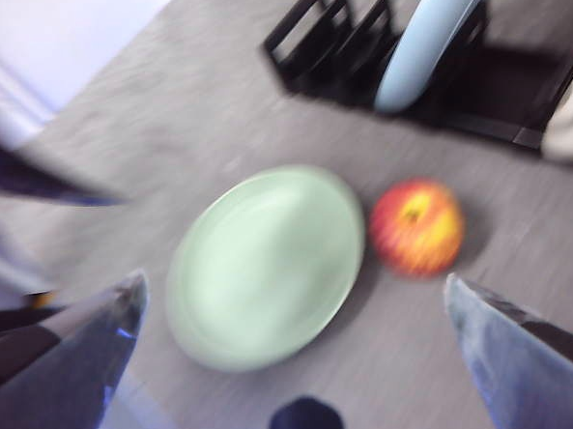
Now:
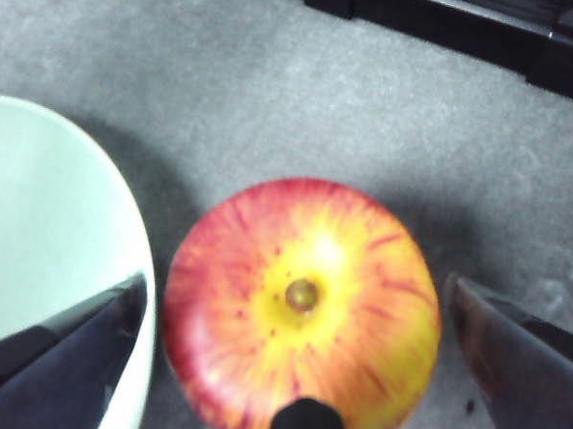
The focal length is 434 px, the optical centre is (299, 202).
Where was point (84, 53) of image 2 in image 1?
[319, 154]
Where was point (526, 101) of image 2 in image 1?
[514, 164]
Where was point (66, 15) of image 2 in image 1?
[309, 139]
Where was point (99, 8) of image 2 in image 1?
[324, 135]
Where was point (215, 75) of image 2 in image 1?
[376, 160]
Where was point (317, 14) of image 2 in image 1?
[421, 133]
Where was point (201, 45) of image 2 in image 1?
[370, 148]
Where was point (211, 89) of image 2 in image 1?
[374, 165]
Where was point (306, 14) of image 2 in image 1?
[417, 133]
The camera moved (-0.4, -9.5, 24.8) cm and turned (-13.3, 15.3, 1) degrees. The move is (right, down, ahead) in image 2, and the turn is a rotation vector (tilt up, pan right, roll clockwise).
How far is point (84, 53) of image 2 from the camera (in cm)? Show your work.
Match in image 1: (319, 154)
Lens distortion: small
With the camera's turn undone = (319, 154) rotated by (13.3, -15.3, -1) degrees = (197, 45)
Parallax in x = 197 - 84 = 113 px
Pixels from centre = 197 - 299 = -102 px
Depth = (focal length * move right - pixels from centre * move ahead) / parallax = (434 * (-0.4) - (-102) * 24.8) / 113 = (-173.6 - (-2529.6)) / 113 = 2356 / 113 = 20.8 cm
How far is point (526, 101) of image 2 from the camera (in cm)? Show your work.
Match in image 1: (514, 164)
Lens distortion: small
With the camera's turn undone = (514, 164) rotated by (13.3, -15.3, -1) degrees = (388, 64)
Parallax in x = 388 - 526 = -138 px
Pixels from centre = 388 - 299 = 89 px
Depth = (focal length * move right - pixels from centre * move ahead) / parallax = (434 * (-0.4) - 89 * 24.8) / (-138) = (-173.6 - 2207.2) / (-138) = -2380.8 / (-138) = 17.3 cm
